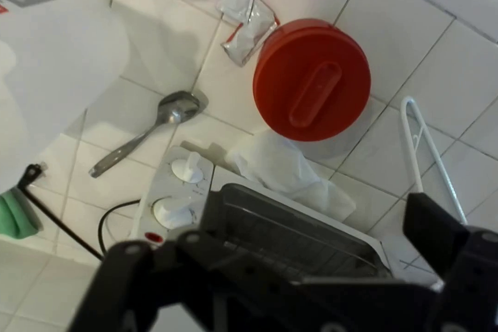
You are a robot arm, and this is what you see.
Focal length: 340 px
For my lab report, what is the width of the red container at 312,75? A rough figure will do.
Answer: Around 12 centimeters.
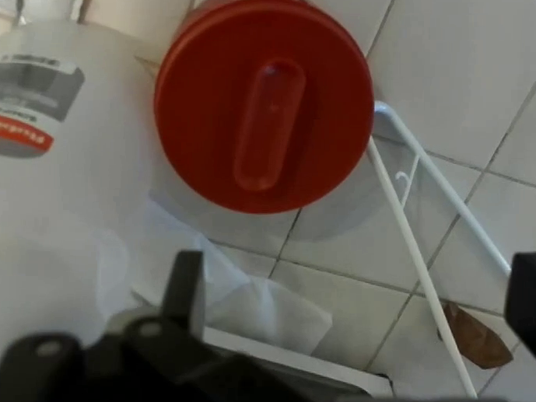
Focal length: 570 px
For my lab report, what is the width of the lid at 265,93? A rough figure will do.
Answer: Around 11 centimeters.
